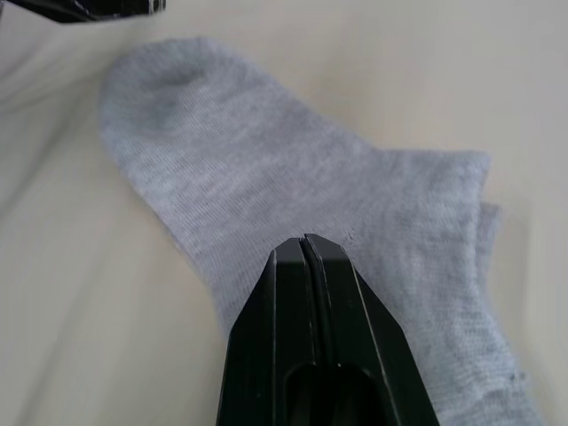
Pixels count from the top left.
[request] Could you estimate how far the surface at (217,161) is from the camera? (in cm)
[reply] Estimated at 12.6cm.
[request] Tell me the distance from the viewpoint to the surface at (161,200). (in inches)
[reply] The depth is 4.8in.
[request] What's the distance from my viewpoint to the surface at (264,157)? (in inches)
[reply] Roughly 5.0in from the viewpoint.
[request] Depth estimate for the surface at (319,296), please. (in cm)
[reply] It's roughly 6.6cm from the lens.
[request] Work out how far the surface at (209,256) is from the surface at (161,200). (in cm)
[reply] Around 3.0cm, point to point.
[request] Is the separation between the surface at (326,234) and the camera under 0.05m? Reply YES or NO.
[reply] NO
